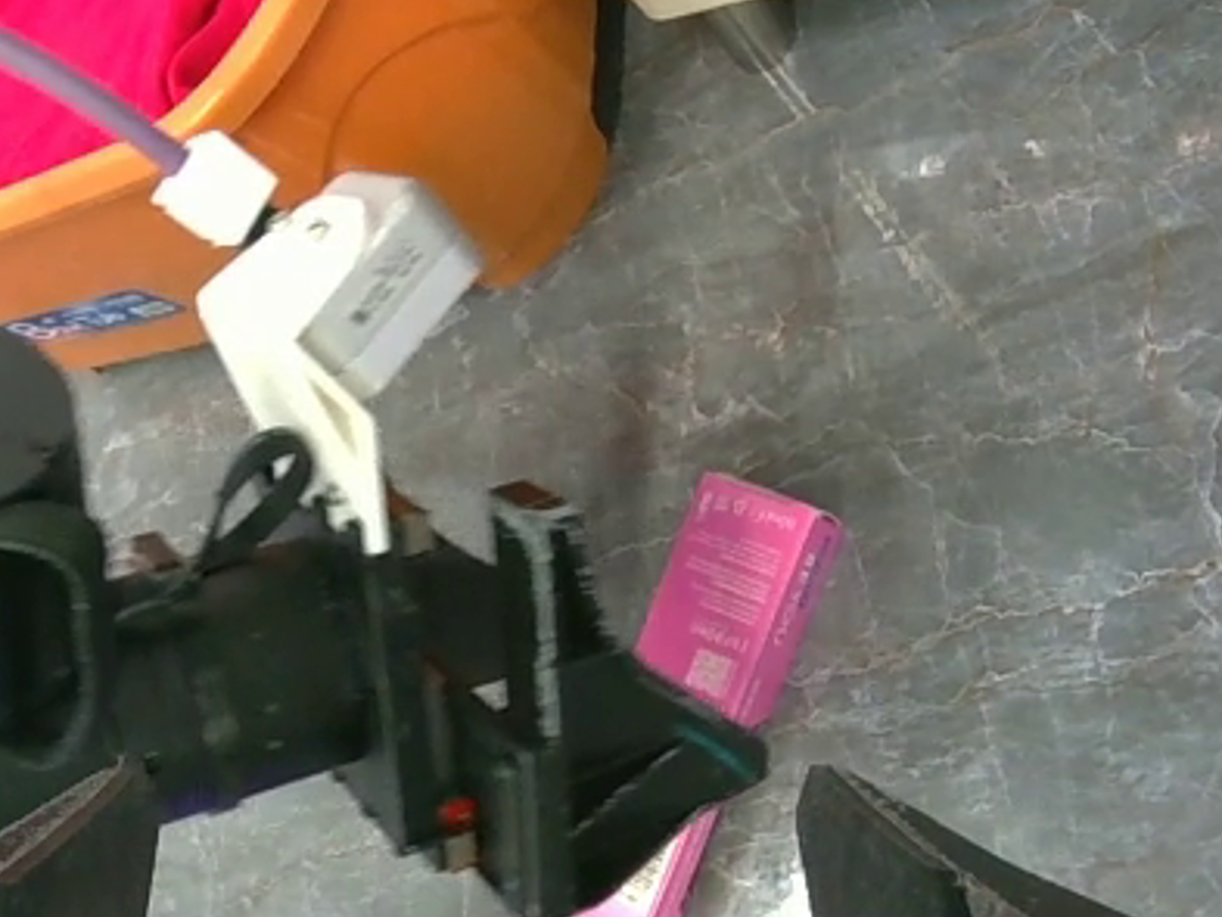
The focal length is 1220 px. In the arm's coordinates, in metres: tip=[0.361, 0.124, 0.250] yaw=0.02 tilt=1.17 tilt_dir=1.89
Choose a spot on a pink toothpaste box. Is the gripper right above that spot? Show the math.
Pink toothpaste box: pixel (757, 548)
Going straight down, the gripper lands at: (970, 841)
Gap right in the image ≈ -0.043 m
Gap up in the image ≈ 0.084 m
Image right, in the arm's axes = (cos(yaw), sin(yaw)) = (cos(0.02), sin(0.02)) = (1.000, 0.020)
Image up, in the arm's axes = (-sin(yaw), cos(yaw)) = (-0.020, 1.000)
Move = gap right · image right + gap up · image up = -0.043 · (1.000, 0.020) + 0.084 · (-0.020, 1.000) = (-0.045, 0.083) m
New position = tip + move = (0.361, 0.124) + (-0.045, 0.083) = (0.316, 0.207) m
Distance to move = √((-0.045)² + 0.083²) = 0.094 m
Lined up (within 0.02 m)? 0.094 ≥ 0.02, so no
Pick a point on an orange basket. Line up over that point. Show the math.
Orange basket: pixel (418, 41)
Going straight down, the gripper lands at: (970, 841)
Gap right in the image ≈ -0.098 m
Gap up in the image ≈ 0.219 m
Image right, in the arm's axes = (cos(yaw), sin(yaw)) = (cos(0.02), sin(0.02)) = (1.000, 0.020)
Image up, in the arm's axes = (-sin(yaw), cos(yaw)) = (-0.020, 1.000)
Move = gap right · image right + gap up · image up = -0.098 · (1.000, 0.020) + 0.219 · (-0.020, 1.000) = (-0.102, 0.217) m
New position = tip + move = (0.361, 0.124) + (-0.102, 0.217) = (0.259, 0.341) m
Distance to move = √((-0.102)² + 0.217²) = 0.240 m
Already lined up (within 0.02 m)? 0.240 ≥ 0.02, so no
